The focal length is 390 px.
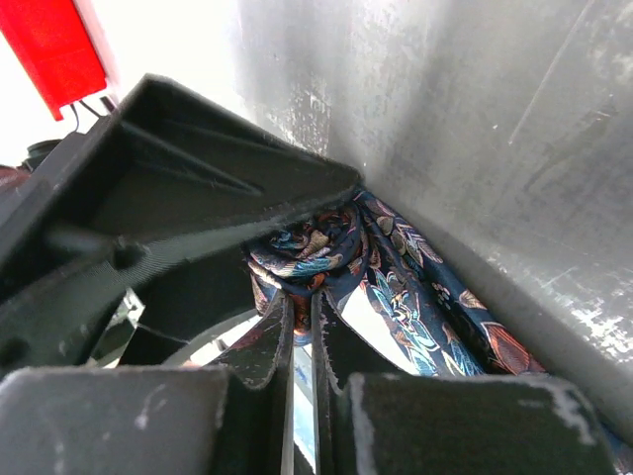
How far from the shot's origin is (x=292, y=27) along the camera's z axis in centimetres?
13.0

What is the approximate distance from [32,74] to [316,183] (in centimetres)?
45.6

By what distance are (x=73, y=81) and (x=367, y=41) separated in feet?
1.580

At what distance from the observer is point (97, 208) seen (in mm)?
116

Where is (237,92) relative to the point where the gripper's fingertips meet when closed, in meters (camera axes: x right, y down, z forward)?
(-0.035, -0.093, 0.042)

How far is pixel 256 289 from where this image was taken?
14.9cm

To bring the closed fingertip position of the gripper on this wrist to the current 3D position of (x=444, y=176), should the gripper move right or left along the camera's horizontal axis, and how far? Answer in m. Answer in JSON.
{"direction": "right", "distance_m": 0.040}

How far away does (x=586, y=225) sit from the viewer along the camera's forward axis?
0.082m

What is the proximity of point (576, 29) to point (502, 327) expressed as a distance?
0.080m

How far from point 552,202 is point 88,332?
0.146 m

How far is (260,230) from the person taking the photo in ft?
0.402

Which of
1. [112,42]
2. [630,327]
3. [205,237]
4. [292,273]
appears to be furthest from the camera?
[112,42]

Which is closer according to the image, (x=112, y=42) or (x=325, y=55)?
(x=325, y=55)

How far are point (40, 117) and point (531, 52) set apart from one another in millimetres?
871

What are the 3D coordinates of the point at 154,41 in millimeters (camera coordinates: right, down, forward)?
(-108, -134, 257)

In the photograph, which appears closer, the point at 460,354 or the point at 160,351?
the point at 460,354

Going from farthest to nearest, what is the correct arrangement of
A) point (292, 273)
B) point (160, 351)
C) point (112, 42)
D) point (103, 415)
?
point (112, 42) > point (160, 351) > point (292, 273) > point (103, 415)

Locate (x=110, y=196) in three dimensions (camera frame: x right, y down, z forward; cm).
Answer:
(-6.4, -1.4, 12.0)

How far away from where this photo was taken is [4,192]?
11.0 centimetres

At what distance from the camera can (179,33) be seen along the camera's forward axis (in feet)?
0.703

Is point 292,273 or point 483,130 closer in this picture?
point 483,130

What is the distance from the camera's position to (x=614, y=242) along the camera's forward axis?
0.259ft

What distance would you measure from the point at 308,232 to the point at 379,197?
0.028 metres

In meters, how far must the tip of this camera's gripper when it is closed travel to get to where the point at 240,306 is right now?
0.034

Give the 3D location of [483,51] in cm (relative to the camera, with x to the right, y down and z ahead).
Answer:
(3.5, -4.0, 8.2)

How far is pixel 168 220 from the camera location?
117mm

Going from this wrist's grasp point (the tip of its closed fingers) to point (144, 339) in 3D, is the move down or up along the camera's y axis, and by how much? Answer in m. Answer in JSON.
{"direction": "down", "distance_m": 0.020}
